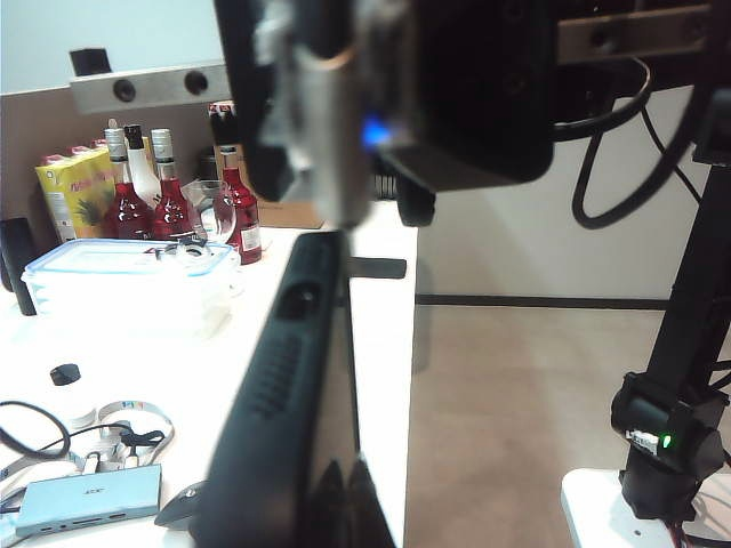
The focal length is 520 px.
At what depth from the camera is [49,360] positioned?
0.76 m

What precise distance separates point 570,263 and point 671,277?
0.44 metres

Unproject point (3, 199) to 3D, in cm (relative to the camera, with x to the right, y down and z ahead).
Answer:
(-61.5, -12.6, 86.1)

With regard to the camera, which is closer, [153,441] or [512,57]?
[512,57]

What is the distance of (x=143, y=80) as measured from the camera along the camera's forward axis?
0.465 ft

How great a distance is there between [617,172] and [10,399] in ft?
6.83

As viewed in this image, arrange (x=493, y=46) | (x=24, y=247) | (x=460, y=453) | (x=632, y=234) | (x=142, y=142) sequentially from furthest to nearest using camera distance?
1. (x=632, y=234)
2. (x=460, y=453)
3. (x=142, y=142)
4. (x=24, y=247)
5. (x=493, y=46)

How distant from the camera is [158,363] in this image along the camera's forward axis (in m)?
0.75

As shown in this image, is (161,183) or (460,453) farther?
(460,453)

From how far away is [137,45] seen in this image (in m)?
1.83

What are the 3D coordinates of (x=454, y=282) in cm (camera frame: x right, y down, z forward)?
(36.6, 3.4, 240.8)

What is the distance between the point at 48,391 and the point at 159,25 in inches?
60.83

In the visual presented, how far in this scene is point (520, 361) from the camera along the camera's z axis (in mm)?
2052

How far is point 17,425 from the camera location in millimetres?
625

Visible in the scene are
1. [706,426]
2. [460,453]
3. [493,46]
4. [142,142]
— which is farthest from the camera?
[460,453]

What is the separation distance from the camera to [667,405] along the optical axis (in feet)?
1.44

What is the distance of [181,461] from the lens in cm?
57.0

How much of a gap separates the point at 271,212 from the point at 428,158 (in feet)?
4.04

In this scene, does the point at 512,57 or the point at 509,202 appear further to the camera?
the point at 509,202

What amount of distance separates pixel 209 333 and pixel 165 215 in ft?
0.90

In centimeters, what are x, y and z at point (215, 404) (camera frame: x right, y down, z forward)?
(-20.4, 16.5, 66.2)

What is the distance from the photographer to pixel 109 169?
1002 mm

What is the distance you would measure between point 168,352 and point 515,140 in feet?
2.47
